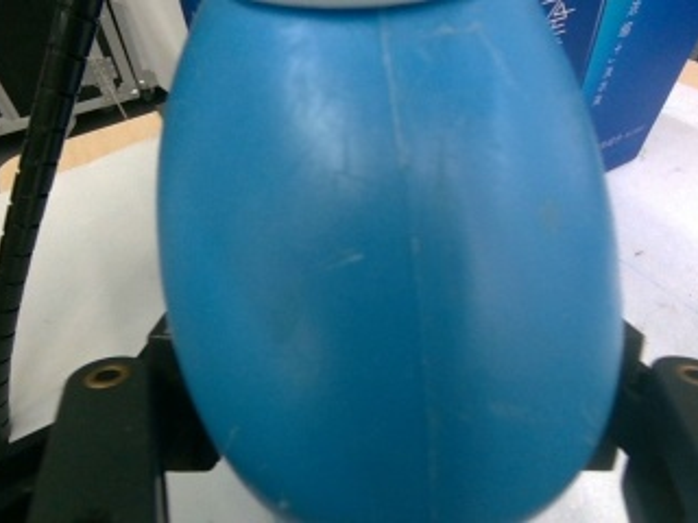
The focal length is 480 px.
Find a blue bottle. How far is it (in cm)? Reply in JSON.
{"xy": [389, 256], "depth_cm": 5.5}
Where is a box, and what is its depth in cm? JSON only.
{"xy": [627, 38], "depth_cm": 22.0}
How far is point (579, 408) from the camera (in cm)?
6.3
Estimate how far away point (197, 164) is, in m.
0.06
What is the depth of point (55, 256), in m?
0.28
